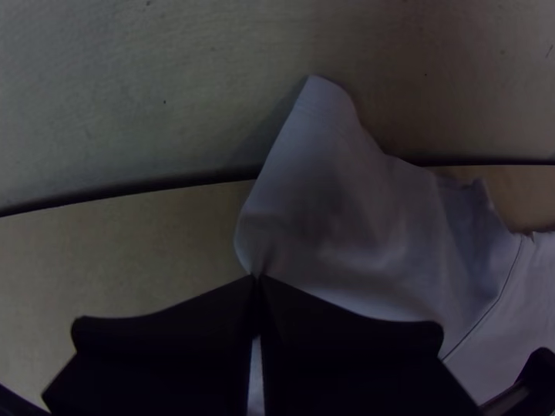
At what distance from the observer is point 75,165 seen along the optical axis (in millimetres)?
136

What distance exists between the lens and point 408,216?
161mm

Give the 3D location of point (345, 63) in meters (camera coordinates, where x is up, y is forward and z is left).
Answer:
(0.070, 0.113, -0.034)

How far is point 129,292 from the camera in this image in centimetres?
12.8

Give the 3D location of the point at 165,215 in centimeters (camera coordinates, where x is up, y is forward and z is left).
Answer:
(-0.4, 14.8, 6.6)

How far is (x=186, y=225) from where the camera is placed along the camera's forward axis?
0.482 ft

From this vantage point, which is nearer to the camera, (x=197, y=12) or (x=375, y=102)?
(x=197, y=12)

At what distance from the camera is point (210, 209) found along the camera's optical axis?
0.15 meters

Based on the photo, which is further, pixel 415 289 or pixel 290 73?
pixel 415 289

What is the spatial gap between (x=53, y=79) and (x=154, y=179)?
10.2 centimetres

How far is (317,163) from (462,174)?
0.475ft

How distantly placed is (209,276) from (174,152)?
0.08 meters

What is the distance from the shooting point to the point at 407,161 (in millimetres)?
201

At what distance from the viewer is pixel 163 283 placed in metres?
0.13

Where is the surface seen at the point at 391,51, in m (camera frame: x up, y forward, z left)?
(0.078, 0.107, -0.058)

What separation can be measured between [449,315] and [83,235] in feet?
0.79

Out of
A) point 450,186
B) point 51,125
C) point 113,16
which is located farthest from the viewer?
point 450,186

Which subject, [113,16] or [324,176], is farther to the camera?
[324,176]

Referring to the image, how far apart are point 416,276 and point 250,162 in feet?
0.43

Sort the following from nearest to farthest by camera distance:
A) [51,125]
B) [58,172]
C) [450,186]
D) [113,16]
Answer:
[113,16] → [51,125] → [58,172] → [450,186]

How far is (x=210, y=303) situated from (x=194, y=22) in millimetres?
101

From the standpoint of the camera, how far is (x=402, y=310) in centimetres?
13.3

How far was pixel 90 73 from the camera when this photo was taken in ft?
0.28
